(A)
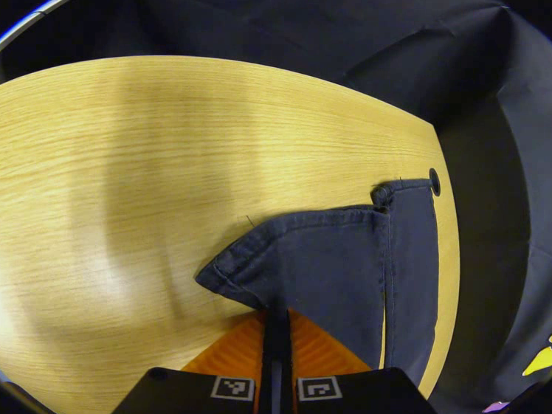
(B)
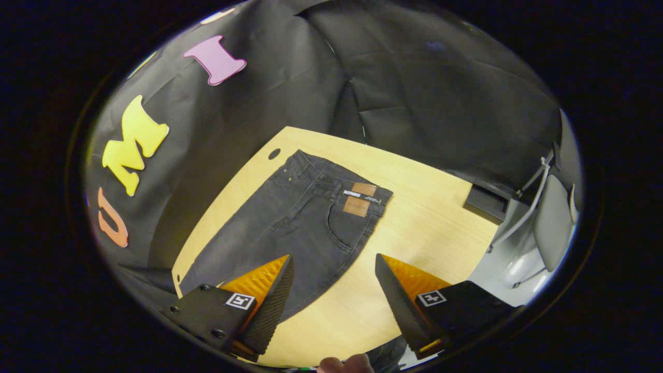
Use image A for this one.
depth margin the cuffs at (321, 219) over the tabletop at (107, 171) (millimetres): 77
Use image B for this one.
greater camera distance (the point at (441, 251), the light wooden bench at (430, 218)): light wooden bench at (430, 218)
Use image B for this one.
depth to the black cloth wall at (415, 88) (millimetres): 512
